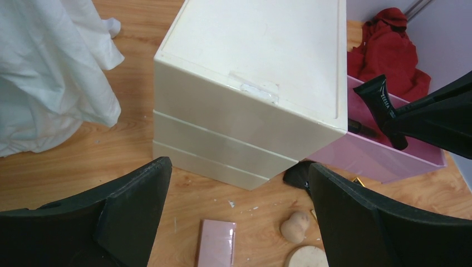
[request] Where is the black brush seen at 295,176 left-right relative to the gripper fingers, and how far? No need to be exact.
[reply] 0.10 m right to line up with the black brush seen at 295,176.
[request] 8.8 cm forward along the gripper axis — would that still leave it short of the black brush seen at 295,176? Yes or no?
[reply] yes
